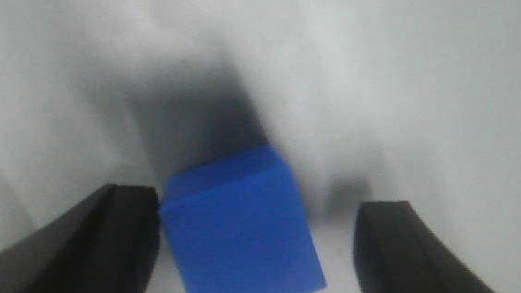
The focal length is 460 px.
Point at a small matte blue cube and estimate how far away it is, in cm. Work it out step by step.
Position in the image: (232, 213)
Edge pixels: (176, 259), (304, 212)
Apparent size = sqrt((304 - 176)^2 + (259 - 212)^2) = 136 px
True size ≈ 3.5 cm
Distance = focal length * true size / apparent size = 460 * 3.5 / 136 = 11.8 cm
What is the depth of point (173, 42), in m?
0.144
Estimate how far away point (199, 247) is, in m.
0.119
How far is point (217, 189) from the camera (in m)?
0.119
